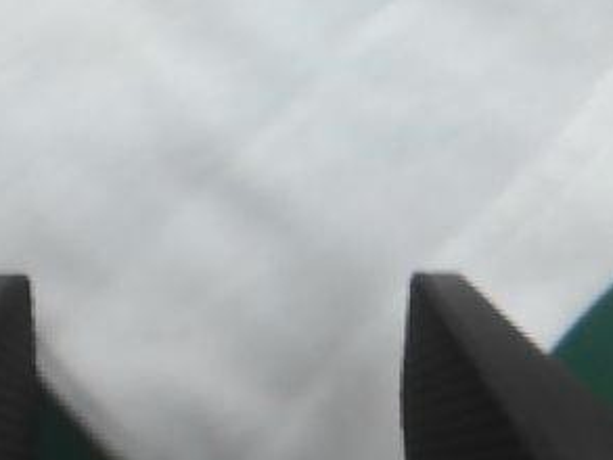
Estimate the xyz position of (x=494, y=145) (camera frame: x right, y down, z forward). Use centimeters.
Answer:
(2.6, -1.2, 14.5)

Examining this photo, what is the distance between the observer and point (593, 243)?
6.09 inches

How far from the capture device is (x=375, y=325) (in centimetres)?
14.0

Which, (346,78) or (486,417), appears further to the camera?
(346,78)

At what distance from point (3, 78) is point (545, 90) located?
7.4 cm

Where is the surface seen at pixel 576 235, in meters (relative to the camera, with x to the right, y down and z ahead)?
(0.038, 0.000, 0.153)

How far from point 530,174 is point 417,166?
0.018 meters

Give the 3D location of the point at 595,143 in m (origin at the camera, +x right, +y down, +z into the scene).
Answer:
(0.041, -0.013, 0.151)

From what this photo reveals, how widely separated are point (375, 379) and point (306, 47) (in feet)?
0.147

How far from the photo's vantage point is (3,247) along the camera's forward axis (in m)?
0.123

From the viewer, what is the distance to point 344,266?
0.136m

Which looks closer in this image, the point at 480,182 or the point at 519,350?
the point at 519,350

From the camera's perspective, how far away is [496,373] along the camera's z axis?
0.317 ft

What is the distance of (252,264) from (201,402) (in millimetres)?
18

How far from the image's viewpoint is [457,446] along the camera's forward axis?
0.104 meters

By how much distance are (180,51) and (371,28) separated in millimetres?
26

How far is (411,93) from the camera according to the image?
138mm

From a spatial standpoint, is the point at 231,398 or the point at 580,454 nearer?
the point at 580,454

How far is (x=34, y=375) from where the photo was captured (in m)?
0.119

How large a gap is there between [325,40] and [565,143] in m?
0.039

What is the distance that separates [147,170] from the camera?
4.99 inches
